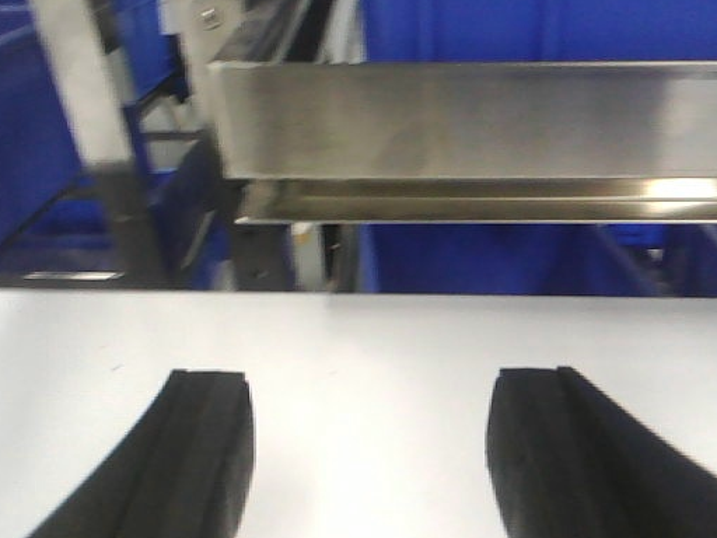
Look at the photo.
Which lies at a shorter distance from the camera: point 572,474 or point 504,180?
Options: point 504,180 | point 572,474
point 572,474
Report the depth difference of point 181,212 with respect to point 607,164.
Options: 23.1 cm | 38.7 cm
23.1 cm
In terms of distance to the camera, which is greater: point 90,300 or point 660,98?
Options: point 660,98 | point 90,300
point 90,300
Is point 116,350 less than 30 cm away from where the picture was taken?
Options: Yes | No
No
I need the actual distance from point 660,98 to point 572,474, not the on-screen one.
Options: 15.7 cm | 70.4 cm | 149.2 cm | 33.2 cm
33.2 cm
